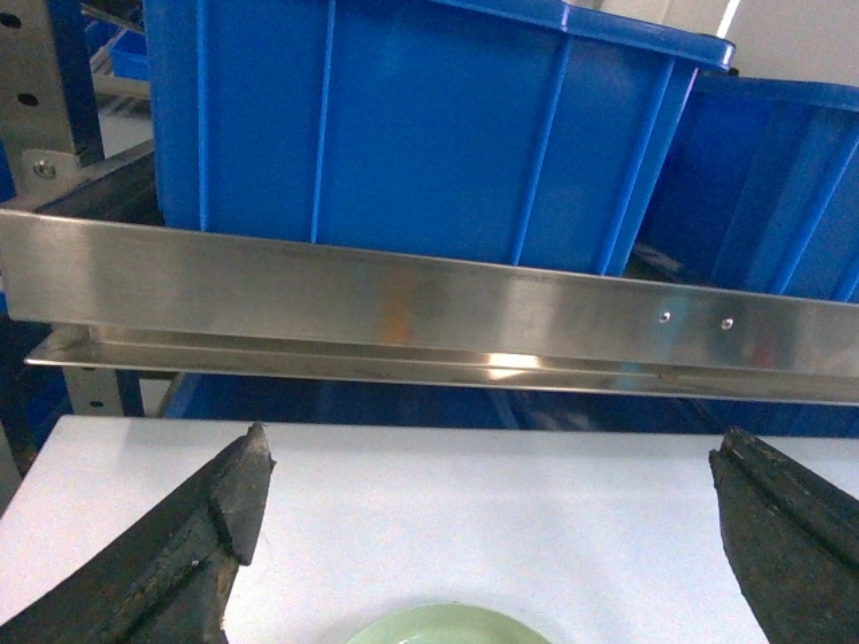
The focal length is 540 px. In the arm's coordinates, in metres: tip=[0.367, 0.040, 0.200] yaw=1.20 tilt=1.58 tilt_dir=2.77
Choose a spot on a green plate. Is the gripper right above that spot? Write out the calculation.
Green plate: pixel (439, 623)
Spot straight below the gripper: below the picture
Error right in the picture ≈ 0.031 m
Error up in the picture ≈ 0.117 m
Picture right, in the arm's axes = (cos(yaw), sin(yaw)) = (cos(1.20), sin(1.20)) = (0.362, 0.932)
Picture up, in the arm's axes = (-sin(yaw), cos(yaw)) = (-0.932, 0.362)
Move = error right × picture right + error up × picture up = 0.031 × (0.362, 0.932) + 0.117 × (-0.932, 0.362) = (-0.098, 0.071) m
Goal = tip + move = (0.367, 0.040) + (-0.098, 0.071) = (0.269, 0.111) m
Distance to move = √((-0.098)² + 0.071²) = 0.121 m
Lined up (within 0.02 m)? 0.121 ≥ 0.02, so no
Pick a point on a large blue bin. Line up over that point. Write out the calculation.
Large blue bin: pixel (487, 130)
Spot straight below the gripper: below the picture
Error right in the picture ≈ 0.018 m
Error up in the picture ≈ 0.266 m
Picture right, in the arm's axes = (cos(yaw), sin(yaw)) = (cos(1.20), sin(1.20)) = (0.362, 0.932)
Picture up, in the arm's axes = (-sin(yaw), cos(yaw)) = (-0.932, 0.362)
Move = error right × picture right + error up × picture up = 0.018 × (0.362, 0.932) + 0.266 × (-0.932, 0.362) = (-0.241, 0.113) m
Goal = tip + move = (0.367, 0.040) + (-0.241, 0.113) = (0.126, 0.153) m
Distance to move = √((-0.241)² + 0.113²) = 0.266 m
Lined up already (within 0.02 m)? 0.266 ≥ 0.02, so no
